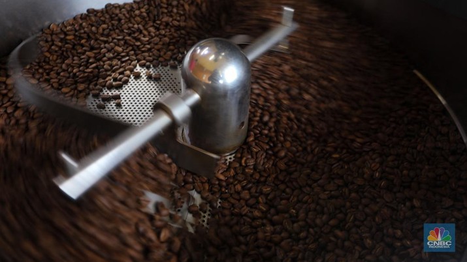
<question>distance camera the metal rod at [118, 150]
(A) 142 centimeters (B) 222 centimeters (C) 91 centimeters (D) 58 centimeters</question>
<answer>D</answer>
